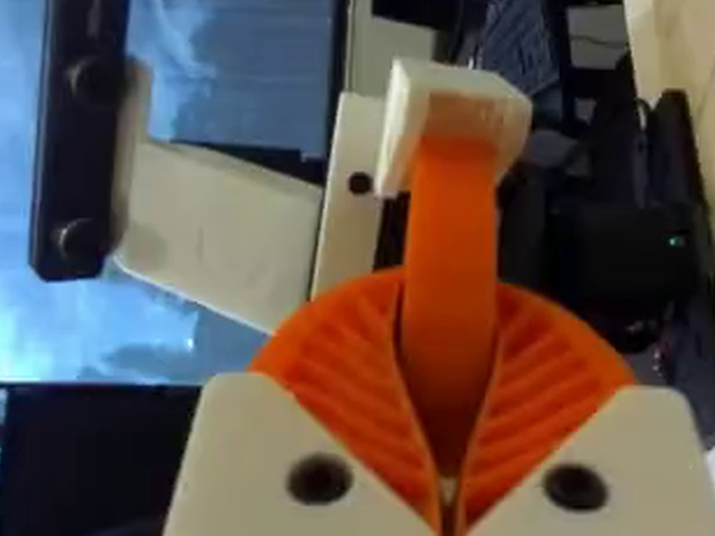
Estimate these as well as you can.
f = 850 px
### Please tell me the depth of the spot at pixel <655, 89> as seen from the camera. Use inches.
18.9

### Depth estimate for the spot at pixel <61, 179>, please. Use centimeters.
33.8

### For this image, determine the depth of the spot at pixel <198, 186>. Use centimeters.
33.1

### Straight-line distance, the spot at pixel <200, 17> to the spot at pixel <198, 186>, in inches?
70.7

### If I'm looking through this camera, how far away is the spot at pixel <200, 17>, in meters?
2.009

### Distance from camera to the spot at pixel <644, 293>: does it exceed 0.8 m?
no

